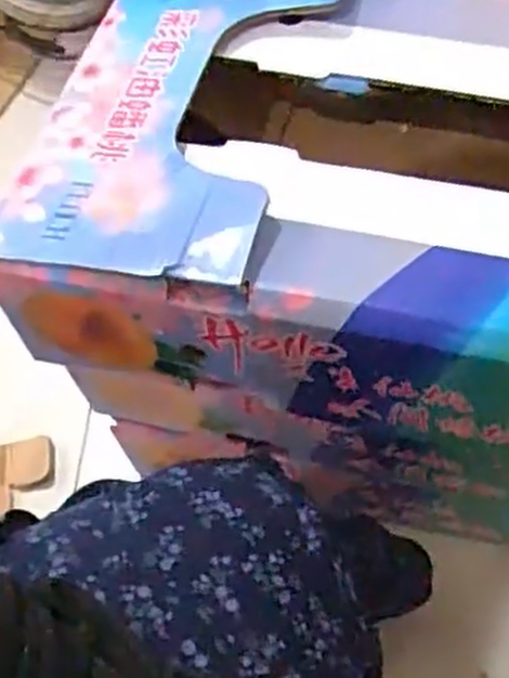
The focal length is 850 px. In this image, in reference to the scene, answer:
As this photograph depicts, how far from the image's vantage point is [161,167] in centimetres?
40.9

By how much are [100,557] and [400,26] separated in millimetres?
320

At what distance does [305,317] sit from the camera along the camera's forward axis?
37.0cm

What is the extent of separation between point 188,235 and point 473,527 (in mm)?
305

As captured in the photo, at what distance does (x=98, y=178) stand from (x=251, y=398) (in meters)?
0.13

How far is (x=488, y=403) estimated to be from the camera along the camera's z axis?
381mm

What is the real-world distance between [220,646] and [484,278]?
192mm

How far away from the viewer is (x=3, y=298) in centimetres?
42.7

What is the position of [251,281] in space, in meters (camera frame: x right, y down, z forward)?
(0.000, -0.025, 0.375)

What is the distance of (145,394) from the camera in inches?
19.59

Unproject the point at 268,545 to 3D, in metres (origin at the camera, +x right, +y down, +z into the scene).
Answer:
(0.007, 0.092, 0.379)

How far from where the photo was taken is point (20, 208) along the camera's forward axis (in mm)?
414

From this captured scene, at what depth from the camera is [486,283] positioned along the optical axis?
0.36 meters

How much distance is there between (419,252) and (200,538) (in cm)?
16.1

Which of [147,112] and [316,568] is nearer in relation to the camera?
[316,568]

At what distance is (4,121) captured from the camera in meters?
0.85

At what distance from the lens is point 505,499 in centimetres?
49.5

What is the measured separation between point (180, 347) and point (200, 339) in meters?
0.02

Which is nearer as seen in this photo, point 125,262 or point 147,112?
point 125,262

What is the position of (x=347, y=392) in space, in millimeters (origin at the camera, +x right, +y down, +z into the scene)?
(46, 26, 410)
